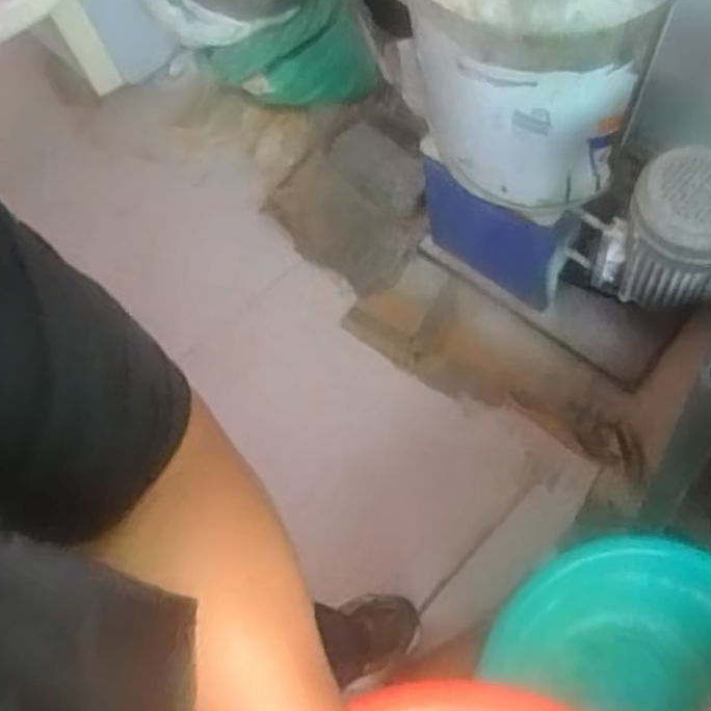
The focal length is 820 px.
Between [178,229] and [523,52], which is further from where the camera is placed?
[178,229]

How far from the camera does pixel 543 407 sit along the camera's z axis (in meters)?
1.432

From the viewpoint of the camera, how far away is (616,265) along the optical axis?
50.65 inches

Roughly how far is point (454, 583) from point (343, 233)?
0.747 meters

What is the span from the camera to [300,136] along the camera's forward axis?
1.890m

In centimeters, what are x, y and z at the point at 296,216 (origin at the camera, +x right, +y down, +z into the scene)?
(-12.3, -31.2, 179.3)

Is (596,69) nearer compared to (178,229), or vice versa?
(596,69)

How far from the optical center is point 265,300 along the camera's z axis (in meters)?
1.630

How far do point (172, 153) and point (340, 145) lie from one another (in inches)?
14.85

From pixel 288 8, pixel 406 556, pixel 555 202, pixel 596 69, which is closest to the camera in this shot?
pixel 596 69

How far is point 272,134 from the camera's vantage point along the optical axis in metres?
1.911

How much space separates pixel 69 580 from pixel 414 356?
1297mm

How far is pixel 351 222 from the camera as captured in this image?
173.6 cm

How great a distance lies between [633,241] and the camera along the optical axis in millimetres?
1198

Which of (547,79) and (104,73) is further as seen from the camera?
(104,73)

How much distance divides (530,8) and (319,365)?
0.880m

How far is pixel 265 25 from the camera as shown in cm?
167.3

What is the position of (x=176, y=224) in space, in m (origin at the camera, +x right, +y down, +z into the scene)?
(-0.362, -0.285, 1.744)

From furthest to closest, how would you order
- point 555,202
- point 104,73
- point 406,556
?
point 104,73 > point 406,556 > point 555,202

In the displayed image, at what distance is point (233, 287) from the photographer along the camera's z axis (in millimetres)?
1652

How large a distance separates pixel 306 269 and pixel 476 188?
468 mm

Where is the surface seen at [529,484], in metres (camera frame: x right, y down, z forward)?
(0.294, 0.204, 1.389)

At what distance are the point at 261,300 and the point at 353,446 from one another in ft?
1.107
